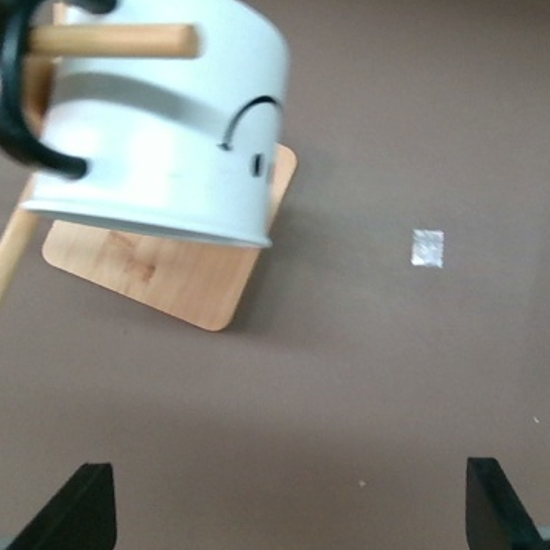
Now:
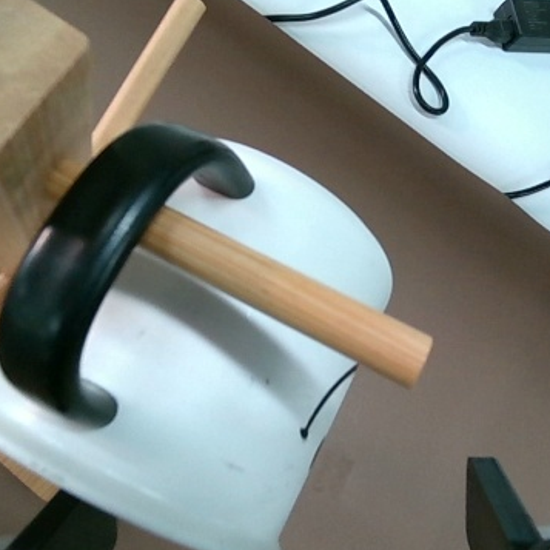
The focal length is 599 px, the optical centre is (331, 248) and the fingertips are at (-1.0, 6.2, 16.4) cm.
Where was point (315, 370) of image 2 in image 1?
[211, 102]
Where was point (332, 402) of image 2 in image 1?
[247, 125]
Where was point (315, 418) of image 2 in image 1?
[232, 136]
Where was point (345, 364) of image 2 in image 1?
[241, 95]
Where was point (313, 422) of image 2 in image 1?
[233, 140]
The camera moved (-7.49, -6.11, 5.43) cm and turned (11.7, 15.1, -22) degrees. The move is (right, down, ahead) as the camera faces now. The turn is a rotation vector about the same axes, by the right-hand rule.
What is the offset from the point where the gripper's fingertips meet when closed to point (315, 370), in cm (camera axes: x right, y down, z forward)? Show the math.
Match in image 1: (211, 102)
Lens distortion: small
With the camera's turn undone = (211, 102) rotated by (-11.7, -15.1, 22) degrees = (90, 152)
Shift in x = 90 - 315 = -225 px
Pixels from centre = 90 - 331 = -241 px
Depth = (focal length * move right - pixels from centre * move ahead) / shift = (599 * (-7.49) - (-241) * 5.43) / (-225) = (-4486.51 - (-1308.63)) / (-225) = -3177.88 / (-225) = 14.1 cm
Right of the camera = (x - centre x) * depth / focal length = (315 - 331) * 14.1 / 599 = -0.4 cm
Down from the camera = (y - centre y) * depth / focal length = (370 - 248) * 14.1 / 599 = 2.9 cm
Offset = (right, down, depth) - fingertips = (-0.4, 2.9, 14.1) - (-1.0, 6.2, 16.4) = (0.6, -3.3, -2.3) cm
Would closing now pinch that exact spot? no
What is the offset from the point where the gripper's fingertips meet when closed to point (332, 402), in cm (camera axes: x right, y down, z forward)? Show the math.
Match in image 1: (247, 125)
Lens distortion: small
With the camera's turn undone = (247, 125) rotated by (-11.7, -15.1, 22) degrees = (116, 189)
Shift in x = 116 - 332 = -216 px
Pixels from centre = 116 - 331 = -215 px
Depth = (focal length * move right - pixels from centre * move ahead) / shift = (599 * (-7.49) - (-215) * 5.43) / (-216) = (-4486.51 - (-1167.45)) / (-216) = -3319.06 / (-216) = 15.4 cm
Right of the camera = (x - centre x) * depth / focal length = (332 - 331) * 15.4 / 599 = 0.0 cm
Down from the camera = (y - centre y) * depth / focal length = (402 - 248) * 15.4 / 599 = 4.0 cm
Offset = (right, down, depth) - fingertips = (0.0, 4.0, 15.4) - (-1.0, 6.2, 16.4) = (1.0, -2.2, -1.0) cm
Would closing now pinch that exact spot? no
